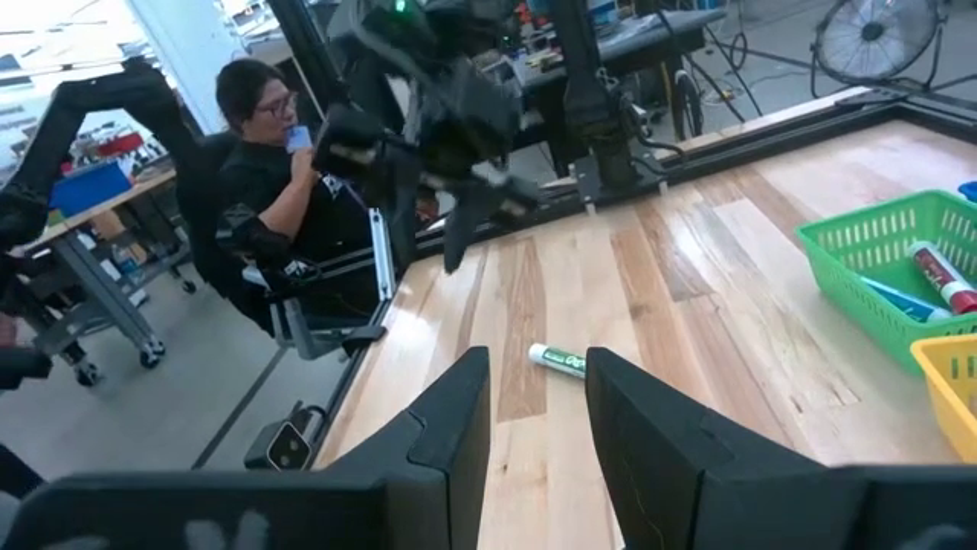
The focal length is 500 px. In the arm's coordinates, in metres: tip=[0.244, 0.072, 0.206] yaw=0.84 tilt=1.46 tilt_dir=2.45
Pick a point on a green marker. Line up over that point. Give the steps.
Green marker: pixel (547, 356)
Going straight down, the gripper lands: below the image
Error right in the image ≈ -0.023 m
Error up in the image ≈ 0.287 m
Image right, in the arm's axes = (cos(yaw), sin(yaw)) = (cos(0.84), sin(0.84)) = (0.667, 0.745)
Image up, in the arm's axes = (-sin(yaw), cos(yaw)) = (-0.745, 0.667)
Move = error right * image right + error up * image up = -0.023 * (0.667, 0.745) + 0.287 * (-0.745, 0.667) = (-0.229, 0.174) m
New position = tip + move = (0.244, 0.072) + (-0.229, 0.174) = (0.015, 0.246) m
Length of the move = sqrt((-0.229)^2 + 0.174^2) = 0.288 m
Lined up to begin with (within 0.02 m)? 0.288 >= 0.02, so no
